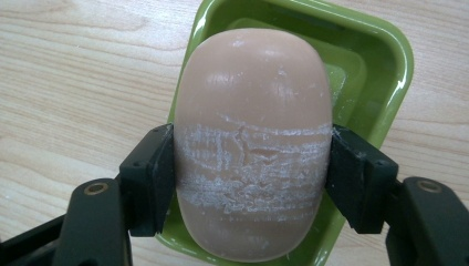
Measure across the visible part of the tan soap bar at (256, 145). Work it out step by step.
True span ~ 5.2 cm
Edges: (175, 145), (329, 145)
Span in the image = 329 - 175 = 154 px
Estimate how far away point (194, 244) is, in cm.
11.9
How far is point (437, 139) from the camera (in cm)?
13.1
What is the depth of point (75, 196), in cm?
6.1
